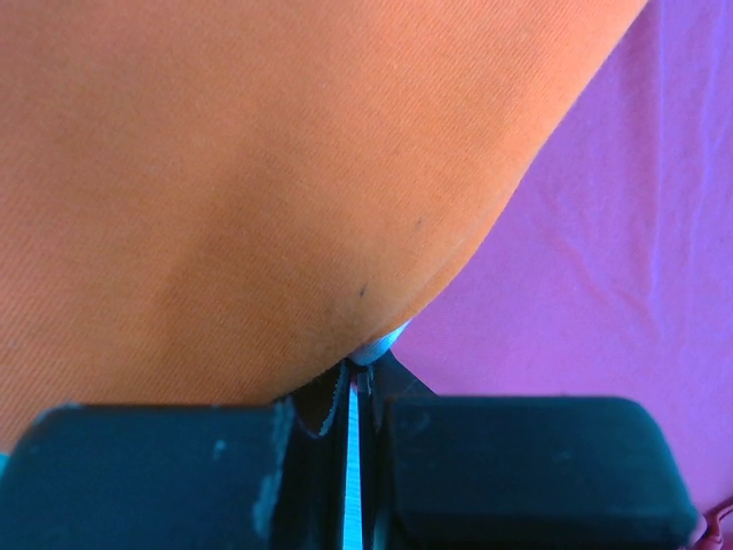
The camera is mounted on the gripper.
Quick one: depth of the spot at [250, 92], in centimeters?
around 7.6 cm

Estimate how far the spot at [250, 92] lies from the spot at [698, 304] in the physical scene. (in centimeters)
around 35.5 cm

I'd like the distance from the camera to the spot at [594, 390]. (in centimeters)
around 28.9 cm

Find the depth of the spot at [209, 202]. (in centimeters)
around 7.8 cm

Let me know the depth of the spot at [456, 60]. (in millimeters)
around 83 mm

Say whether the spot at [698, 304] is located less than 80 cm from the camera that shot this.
yes

